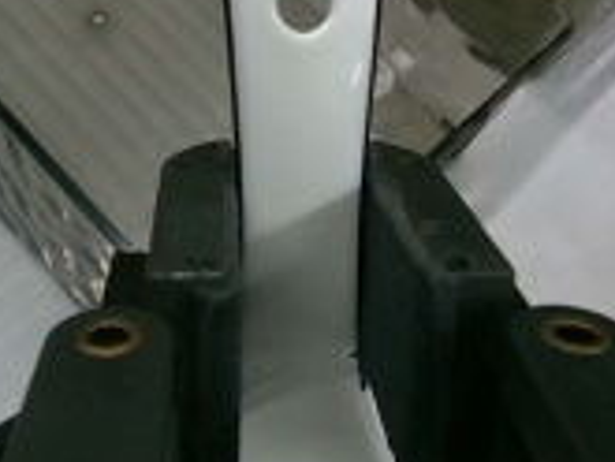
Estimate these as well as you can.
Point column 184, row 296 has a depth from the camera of 7.3 centimetres.
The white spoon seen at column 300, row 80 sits 8.3 centimetres from the camera.
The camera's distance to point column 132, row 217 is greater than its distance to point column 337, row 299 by 17.2 centimetres.
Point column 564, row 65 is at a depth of 34.2 centimetres.
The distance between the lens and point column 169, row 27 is 30.0 centimetres.
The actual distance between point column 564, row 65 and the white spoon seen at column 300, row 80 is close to 28.5 centimetres.
